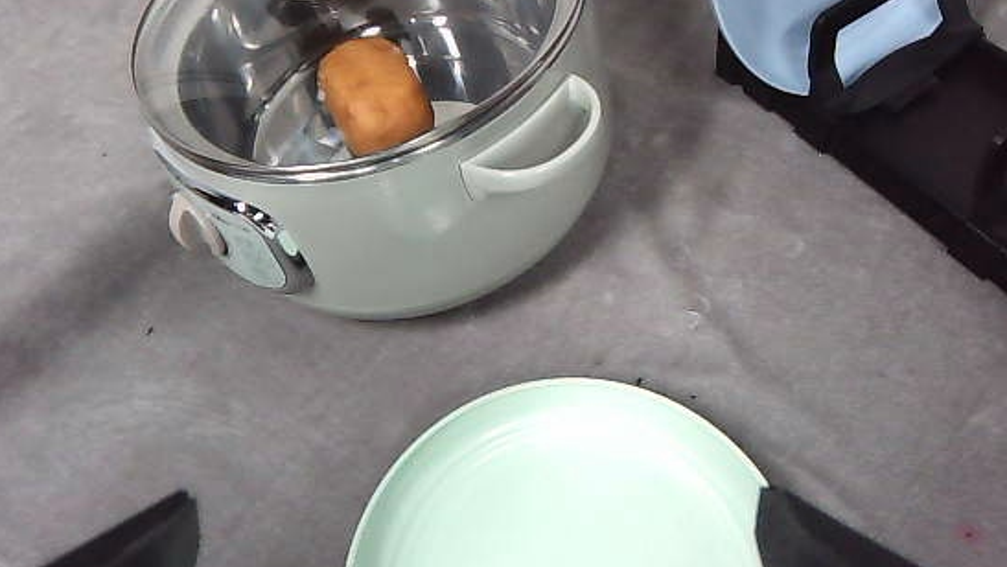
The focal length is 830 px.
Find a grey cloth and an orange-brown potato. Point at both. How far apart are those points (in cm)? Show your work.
Grey cloth: at (76, 369), depth ≈ 51.0 cm
Orange-brown potato: at (374, 96), depth ≈ 44.5 cm
Gap in the image plane ≈ 24.1 cm
Depth gap = 51.0 − 44.5 = 6.5 cm
Distance = √(gap in the image plane² + depth gap²) = √(24.1² + 6.5²) = 25.0 cm
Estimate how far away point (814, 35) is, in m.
0.446
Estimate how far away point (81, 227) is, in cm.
57.6
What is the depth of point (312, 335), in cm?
48.8
